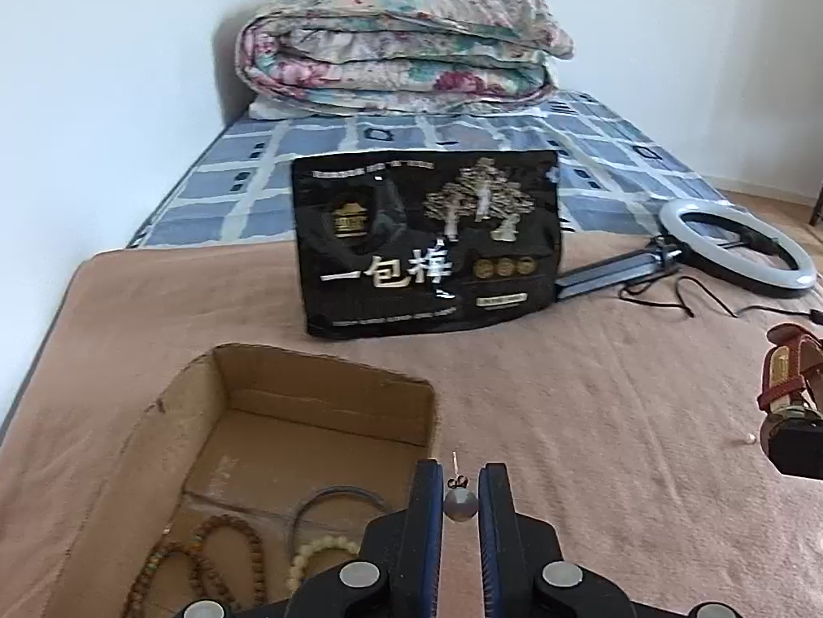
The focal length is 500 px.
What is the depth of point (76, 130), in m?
0.416
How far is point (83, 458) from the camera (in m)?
0.298
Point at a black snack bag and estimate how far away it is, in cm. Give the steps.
Location: (407, 241)
Edges: (423, 151), (432, 331)
Apparent size = √((432 - 423)² + (331 - 151)²) = 180 px
Actual size ≈ 15.8 cm
Distance = focal length × actual size / apparent size = 500 × 15.8 / 180 = 43.9 cm
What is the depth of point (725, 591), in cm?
26.8
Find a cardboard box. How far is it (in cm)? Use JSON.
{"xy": [253, 428], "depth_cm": 33.8}
